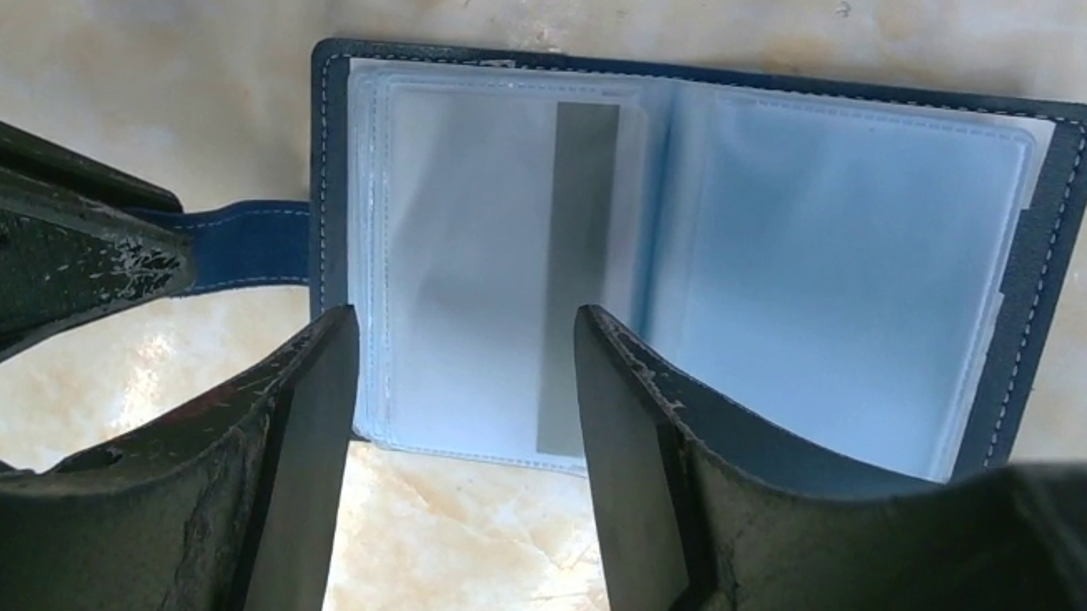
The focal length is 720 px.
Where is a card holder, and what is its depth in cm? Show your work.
Pixel: (814, 227)
Endpoints: (315, 240), (1051, 307)
Span in pixels = sqrt((1051 - 315)^2 + (307 - 240)^2) = 739 px
Actual span ≈ 15.2 cm
Depth = focal length * actual span / span in pixels = 720 * 15.2 / 739 = 14.8 cm
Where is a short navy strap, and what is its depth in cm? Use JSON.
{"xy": [247, 235], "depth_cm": 16.3}
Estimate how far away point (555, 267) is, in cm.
16.7
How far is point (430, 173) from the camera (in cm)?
16.7
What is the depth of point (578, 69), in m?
0.159
